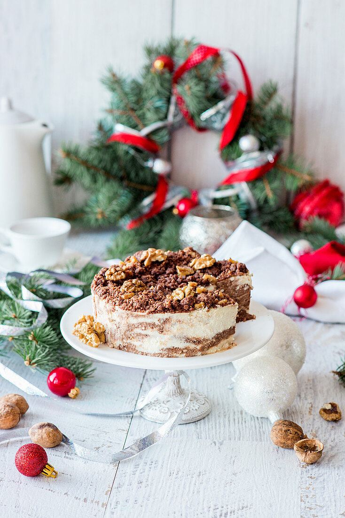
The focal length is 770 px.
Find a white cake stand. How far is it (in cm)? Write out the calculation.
Pixel: (173, 387)
Edges: (65, 338), (260, 348)
Apparent size = sqrt((260 - 65)**2 + (348 - 338)**2) = 195 px
Real size ~ 22.6 cm
Depth = focal length * real size / apparent size = 770 * 22.6 / 195 = 89.2 cm
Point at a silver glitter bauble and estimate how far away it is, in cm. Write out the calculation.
Pixel: (281, 343)
Edges: (236, 369), (301, 332)
Apparent size = sqrt((301 - 236)**2 + (369 - 332)**2) = 75 px
Real size ~ 9.3 cm
Depth = focal length * real size / apparent size = 770 * 9.3 / 75 = 95.5 cm
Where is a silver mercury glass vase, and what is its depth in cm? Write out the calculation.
Pixel: (208, 227)
Edges: (180, 241), (238, 213)
Apparent size = sqrt((238 - 180)**2 + (241 - 213)**2) = 64 px
Real size ~ 10.4 cm
Depth = focal length * real size / apparent size = 770 * 10.4 / 64 = 125.1 cm
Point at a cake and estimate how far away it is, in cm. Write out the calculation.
Pixel: (171, 303)
Edges: (92, 305), (249, 300)
Apparent size = sqrt((249 - 92)**2 + (305 - 300)**2) = 157 px
Real size ~ 17.4 cm
Depth = focal length * real size / apparent size = 770 * 17.4 / 157 = 85.3 cm
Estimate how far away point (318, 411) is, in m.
0.915
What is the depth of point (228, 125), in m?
1.322
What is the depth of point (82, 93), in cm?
142.2
